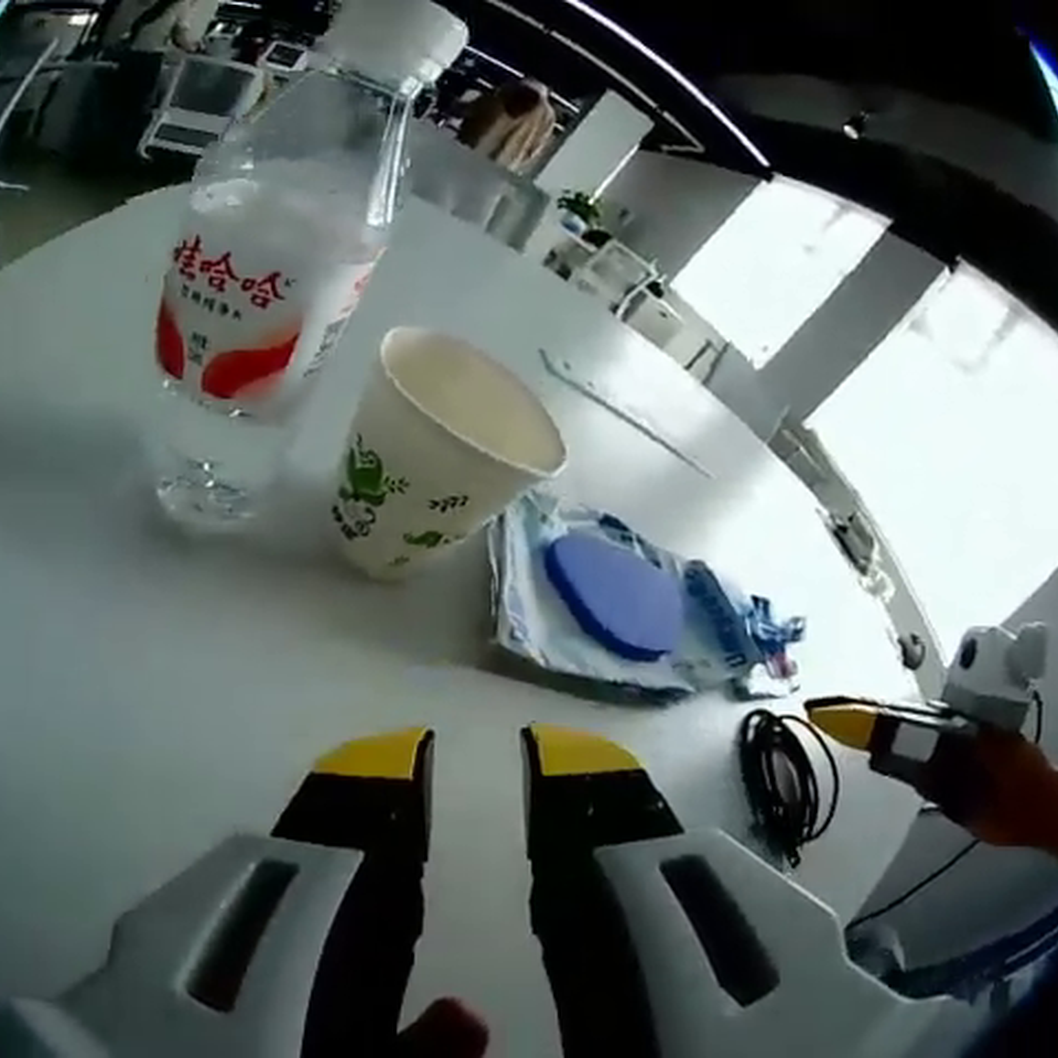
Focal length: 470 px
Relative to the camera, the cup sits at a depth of 0.126 meters.
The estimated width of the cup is 0.084 meters.
